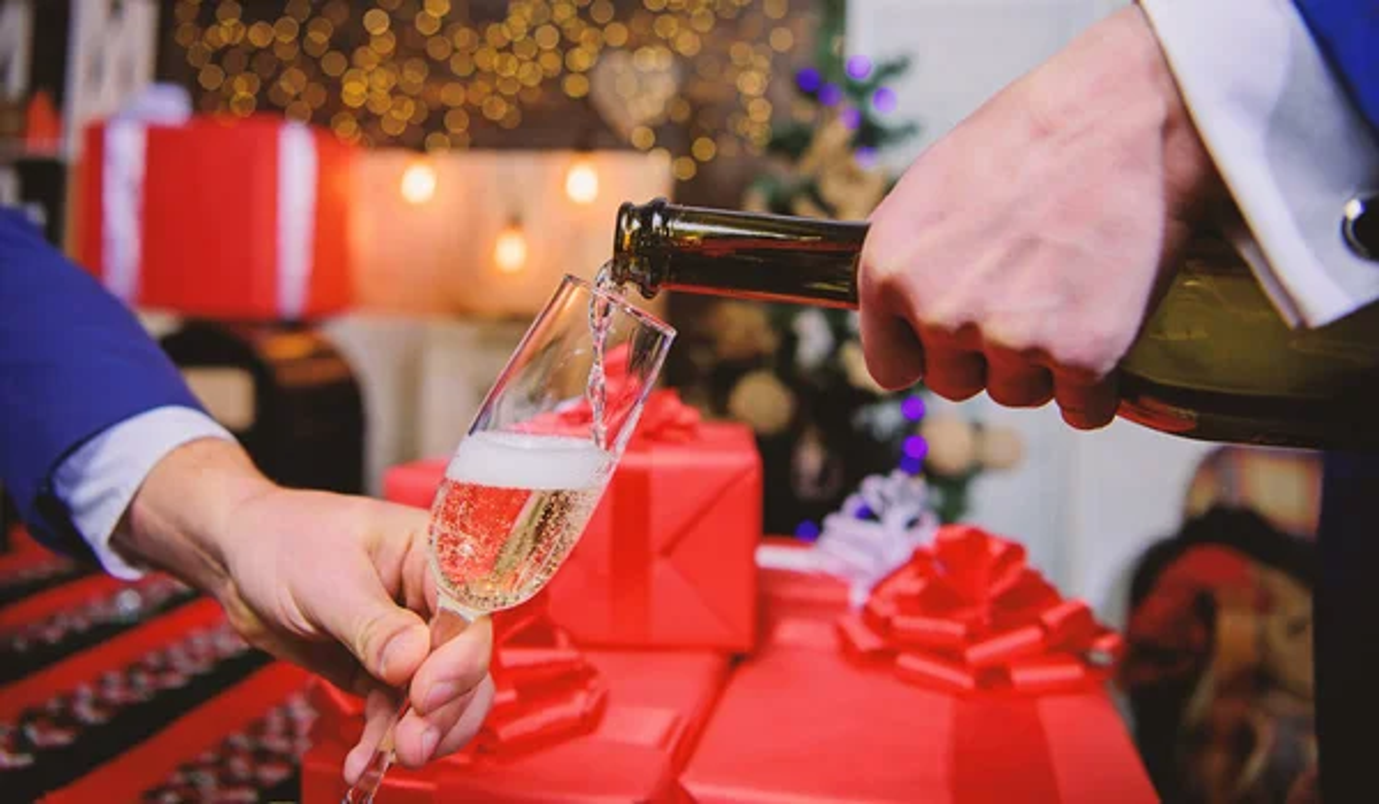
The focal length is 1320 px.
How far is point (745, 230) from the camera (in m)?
0.571
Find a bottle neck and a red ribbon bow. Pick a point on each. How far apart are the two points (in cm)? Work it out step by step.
Bottle neck: pixel (738, 253), depth: about 57.3 cm
Red ribbon bow: pixel (980, 621), depth: about 82.3 cm
Gap in the image plane: about 25.6 cm
Depth gap = 82.3 - 57.3 = 25.0 cm
Total distance = sqrt(gap in the image plane^2 + depth gap^2) = sqrt(25.6^2 + 25.0^2) = 35.8 cm
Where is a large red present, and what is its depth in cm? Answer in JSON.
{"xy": [656, 538], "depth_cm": 85.0}
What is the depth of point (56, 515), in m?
0.703
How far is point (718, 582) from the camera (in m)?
0.848
